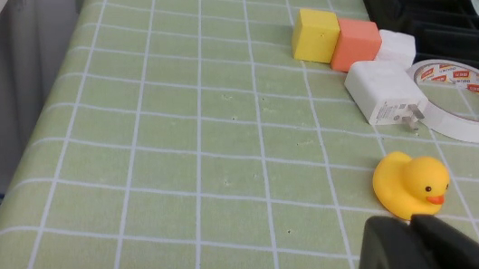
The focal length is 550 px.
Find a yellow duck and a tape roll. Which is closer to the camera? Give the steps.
Yellow duck: pixel (409, 187), depth ≈ 37.5 cm
Tape roll: pixel (464, 129), depth ≈ 46.0 cm
Depths: 37.5 < 46.0
Closer: yellow duck
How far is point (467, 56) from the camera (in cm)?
53.8
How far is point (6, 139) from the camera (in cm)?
102.5
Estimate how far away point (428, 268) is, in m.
0.088
